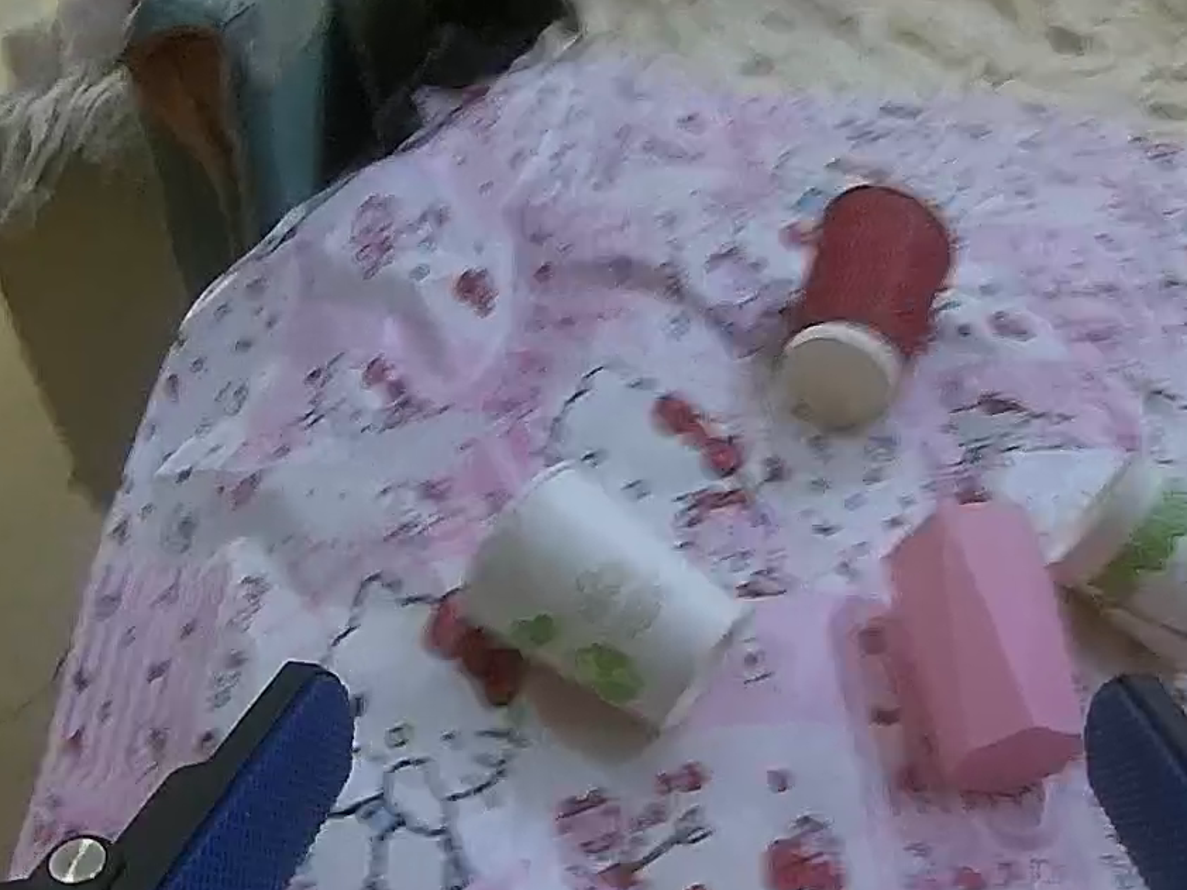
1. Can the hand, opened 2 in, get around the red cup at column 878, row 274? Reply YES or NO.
NO.
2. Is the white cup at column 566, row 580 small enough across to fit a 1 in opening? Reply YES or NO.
NO.
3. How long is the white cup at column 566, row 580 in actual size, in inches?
3.4 in.
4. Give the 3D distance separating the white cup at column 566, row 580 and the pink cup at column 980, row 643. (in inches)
5.6 in.
